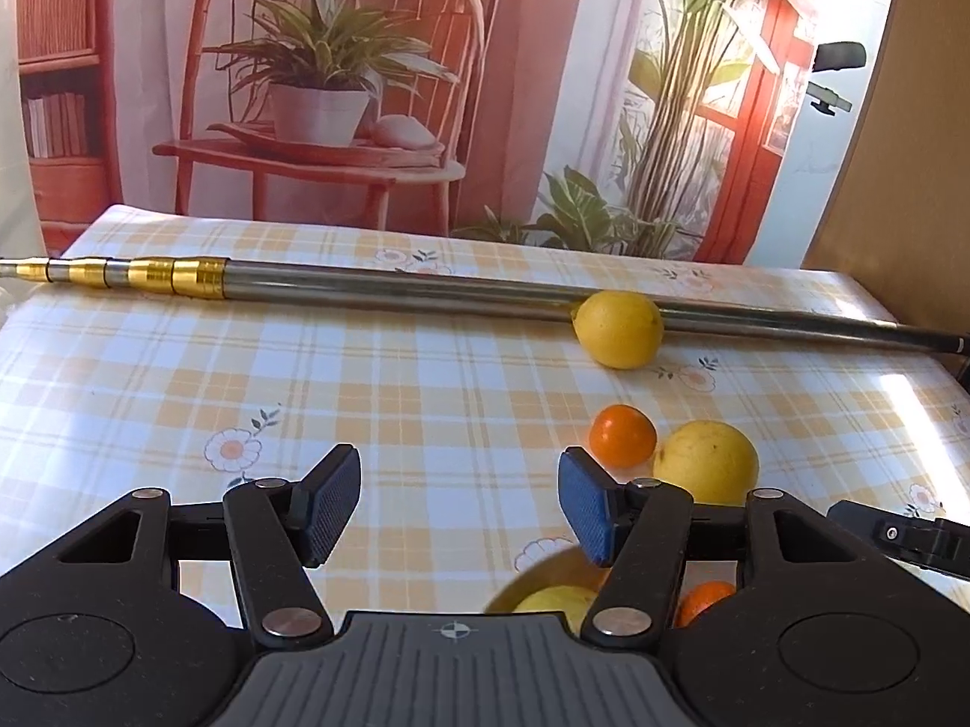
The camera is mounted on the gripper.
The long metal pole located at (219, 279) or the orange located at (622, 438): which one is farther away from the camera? long metal pole
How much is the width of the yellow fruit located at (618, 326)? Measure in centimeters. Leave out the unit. 6.2
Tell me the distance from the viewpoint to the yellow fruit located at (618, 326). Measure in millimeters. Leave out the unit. 364
